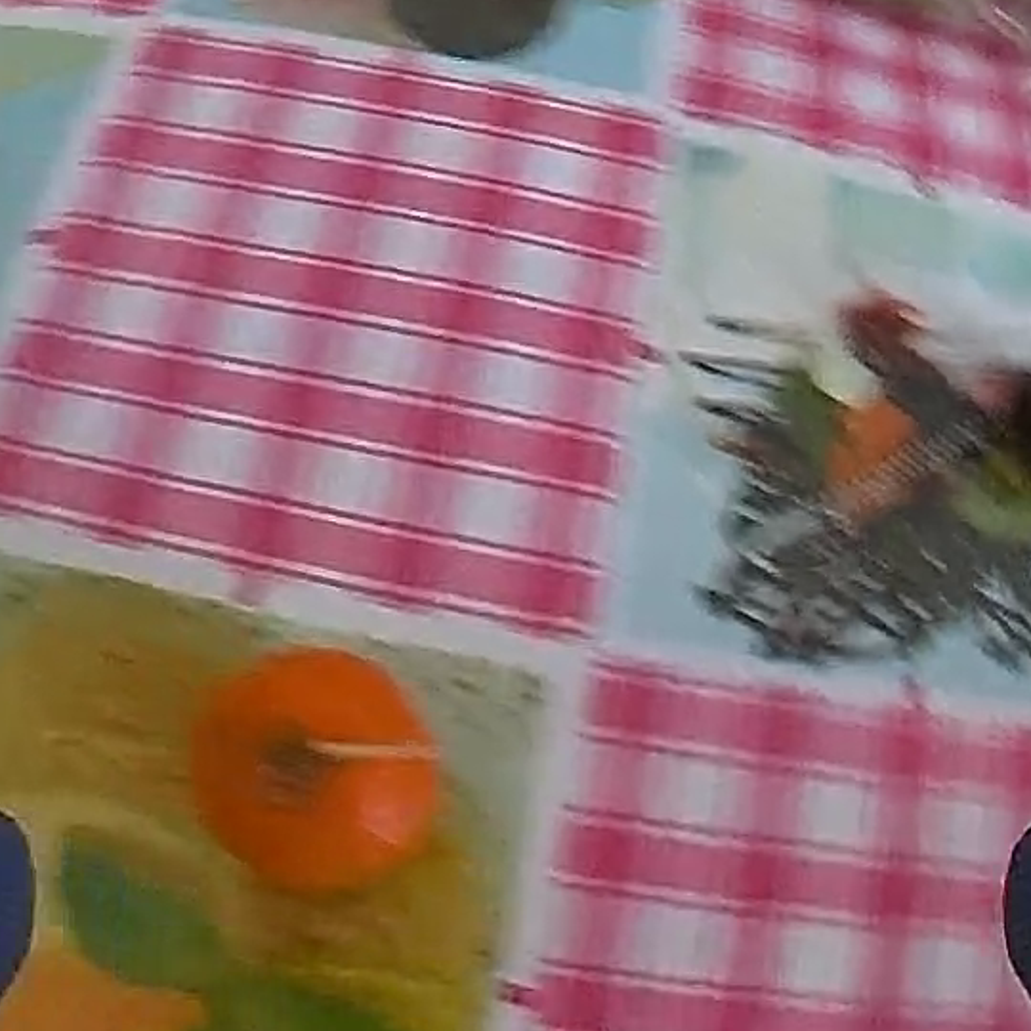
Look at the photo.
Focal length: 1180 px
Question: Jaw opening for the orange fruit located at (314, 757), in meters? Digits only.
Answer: 0.037

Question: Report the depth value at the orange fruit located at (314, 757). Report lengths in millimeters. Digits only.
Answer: 163

